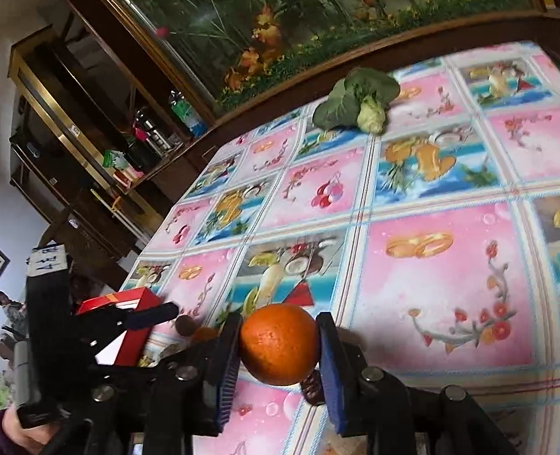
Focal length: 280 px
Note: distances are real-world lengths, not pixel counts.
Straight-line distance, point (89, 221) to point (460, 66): 4113 millimetres.
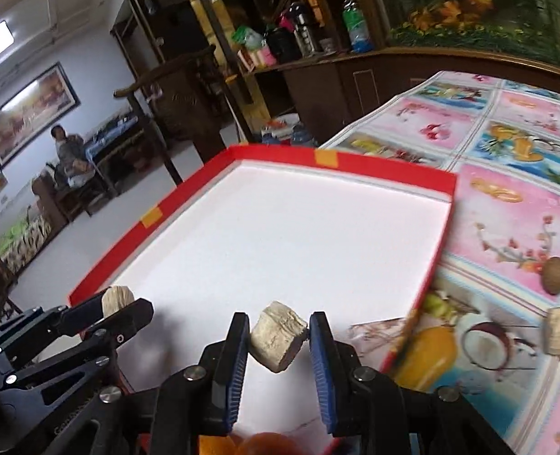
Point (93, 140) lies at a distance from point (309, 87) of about 3094 millimetres.
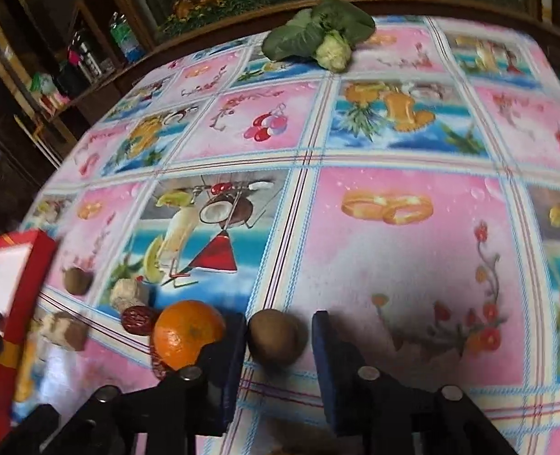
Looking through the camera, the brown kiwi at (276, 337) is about 107 millimetres away.
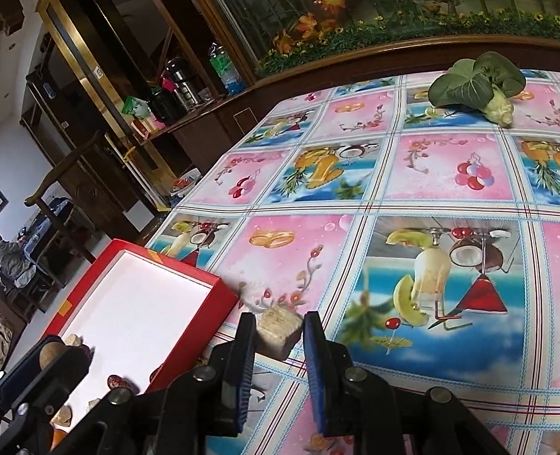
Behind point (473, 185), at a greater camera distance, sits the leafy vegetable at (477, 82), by 39 millimetres.
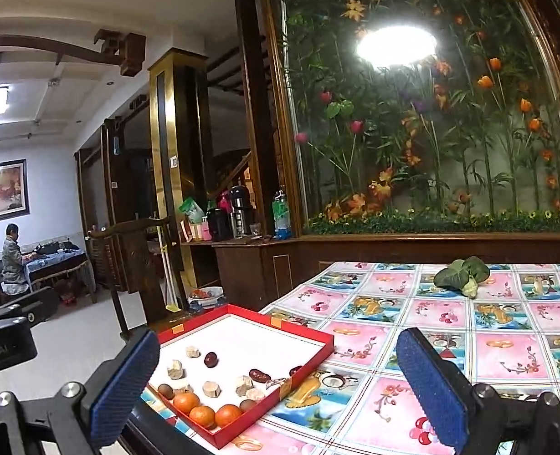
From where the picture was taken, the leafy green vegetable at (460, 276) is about 543 millimetres away.
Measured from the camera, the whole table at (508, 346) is 307 millimetres away.
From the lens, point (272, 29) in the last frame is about 1634 millimetres away.
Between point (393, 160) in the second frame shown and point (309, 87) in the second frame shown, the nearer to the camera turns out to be point (393, 160) in the second frame shown.
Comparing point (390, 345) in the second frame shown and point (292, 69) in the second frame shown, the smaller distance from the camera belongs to point (390, 345) in the second frame shown.
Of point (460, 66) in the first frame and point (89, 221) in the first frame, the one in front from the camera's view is point (460, 66) in the first frame.
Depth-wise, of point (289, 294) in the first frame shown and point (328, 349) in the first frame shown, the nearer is point (328, 349) in the first frame shown.
